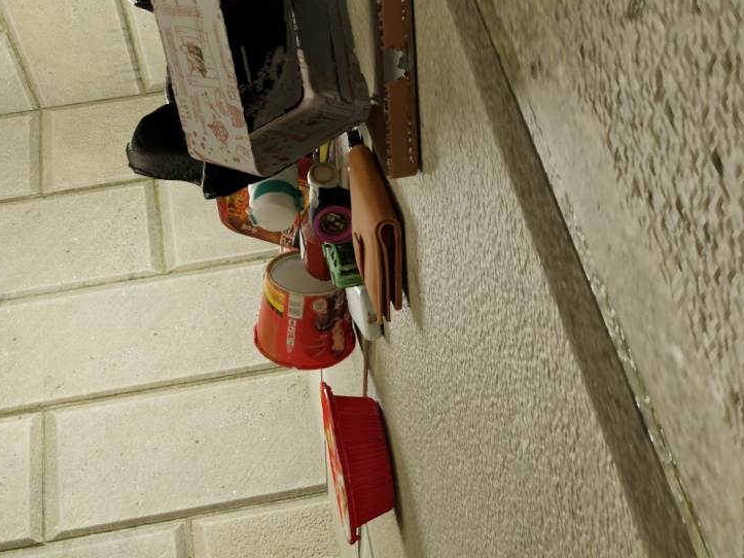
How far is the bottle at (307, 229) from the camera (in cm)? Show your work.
Edges: (322, 162), (314, 277)
Physical size ≈ 13.6 cm
Apparent size = √((322 − 314)² + (277 − 162)²) = 115 px
Focal length ≈ 940 px
Depth = focal length × physical size / apparent size = 940 × 13.6 / 115 = 111.2 cm
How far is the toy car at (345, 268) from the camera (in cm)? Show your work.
Edges: (334, 243), (347, 289)
Physical size ≈ 5.1 cm
Apparent size = √((347 − 334)² + (289 − 243)²) = 48 px
Depth = focal length × physical size / apparent size = 940 × 5.1 / 48 = 99.9 cm
